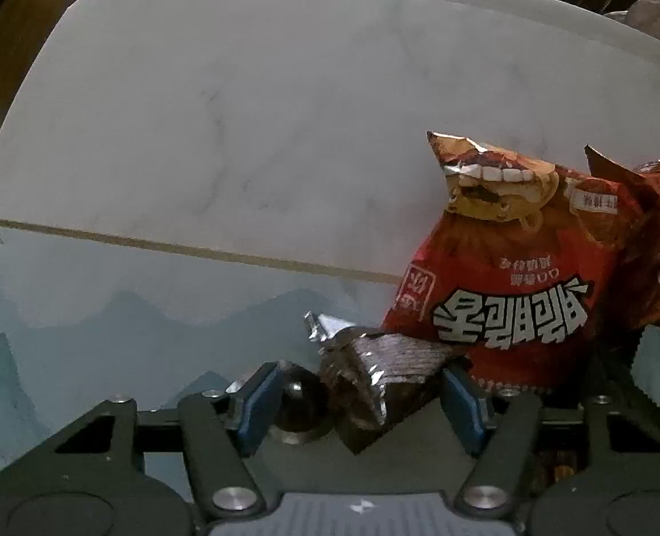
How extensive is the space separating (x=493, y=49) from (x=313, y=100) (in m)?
0.101

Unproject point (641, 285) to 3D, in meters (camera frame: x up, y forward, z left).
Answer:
(-0.007, 0.143, -0.128)

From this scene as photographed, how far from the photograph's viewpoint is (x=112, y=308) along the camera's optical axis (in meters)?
0.185

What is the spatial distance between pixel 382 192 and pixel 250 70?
9.4cm

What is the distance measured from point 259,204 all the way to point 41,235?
4.92 inches

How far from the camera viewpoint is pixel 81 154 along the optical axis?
7.78 inches

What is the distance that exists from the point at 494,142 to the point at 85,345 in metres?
0.221

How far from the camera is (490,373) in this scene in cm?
16.0

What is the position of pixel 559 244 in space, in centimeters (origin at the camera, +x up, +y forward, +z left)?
(0.9, 14.6, -8.7)

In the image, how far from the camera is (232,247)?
18.6cm

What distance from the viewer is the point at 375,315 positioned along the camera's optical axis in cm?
17.9

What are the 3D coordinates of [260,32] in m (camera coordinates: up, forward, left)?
(0.126, 0.202, 0.039)

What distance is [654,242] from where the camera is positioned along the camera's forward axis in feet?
0.450

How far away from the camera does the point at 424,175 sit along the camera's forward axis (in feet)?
0.614

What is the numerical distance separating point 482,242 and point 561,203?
0.036 meters

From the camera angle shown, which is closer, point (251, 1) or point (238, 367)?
point (238, 367)

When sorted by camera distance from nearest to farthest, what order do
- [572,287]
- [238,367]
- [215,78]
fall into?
[572,287]
[238,367]
[215,78]

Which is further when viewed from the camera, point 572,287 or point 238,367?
point 238,367

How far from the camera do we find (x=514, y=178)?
0.147 m

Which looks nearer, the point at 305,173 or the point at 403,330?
the point at 403,330

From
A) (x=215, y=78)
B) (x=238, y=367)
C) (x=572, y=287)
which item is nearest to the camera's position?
(x=572, y=287)

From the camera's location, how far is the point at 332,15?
20.2cm

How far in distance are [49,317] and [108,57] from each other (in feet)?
0.494
